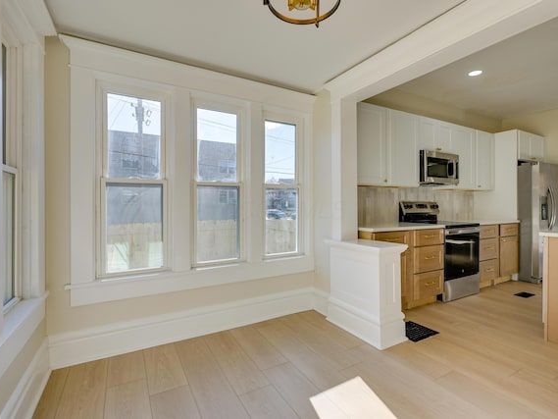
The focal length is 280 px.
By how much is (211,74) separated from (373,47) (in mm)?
1469

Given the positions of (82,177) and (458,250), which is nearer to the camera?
(82,177)

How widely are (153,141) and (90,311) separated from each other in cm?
150

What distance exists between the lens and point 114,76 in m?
2.32

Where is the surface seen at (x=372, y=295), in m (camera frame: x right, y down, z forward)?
(0.83, 0.77, 2.48)

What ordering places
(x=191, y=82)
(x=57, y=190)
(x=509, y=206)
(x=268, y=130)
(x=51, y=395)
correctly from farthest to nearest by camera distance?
(x=509, y=206)
(x=268, y=130)
(x=191, y=82)
(x=57, y=190)
(x=51, y=395)

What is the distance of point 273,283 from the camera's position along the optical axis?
3.05 meters

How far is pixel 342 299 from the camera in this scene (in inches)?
111

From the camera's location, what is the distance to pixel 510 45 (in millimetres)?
2652

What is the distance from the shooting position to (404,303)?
10.4 feet

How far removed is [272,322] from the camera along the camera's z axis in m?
2.90

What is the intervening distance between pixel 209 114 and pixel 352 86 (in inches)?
56.5

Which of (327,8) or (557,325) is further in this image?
(557,325)

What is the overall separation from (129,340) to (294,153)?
243cm

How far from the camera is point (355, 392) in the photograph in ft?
5.89

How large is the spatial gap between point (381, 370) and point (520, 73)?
3669 mm

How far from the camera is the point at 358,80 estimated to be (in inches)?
104

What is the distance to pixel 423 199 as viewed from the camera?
416 centimetres

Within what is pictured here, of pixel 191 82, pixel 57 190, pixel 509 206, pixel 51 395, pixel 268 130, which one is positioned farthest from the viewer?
pixel 509 206

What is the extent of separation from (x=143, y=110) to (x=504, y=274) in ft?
17.1

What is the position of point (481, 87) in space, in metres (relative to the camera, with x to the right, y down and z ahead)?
(2.67, -1.61, 3.65)

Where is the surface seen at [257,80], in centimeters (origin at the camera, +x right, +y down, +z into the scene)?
(-22, -134, 292)

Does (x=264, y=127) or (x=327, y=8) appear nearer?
(x=327, y=8)
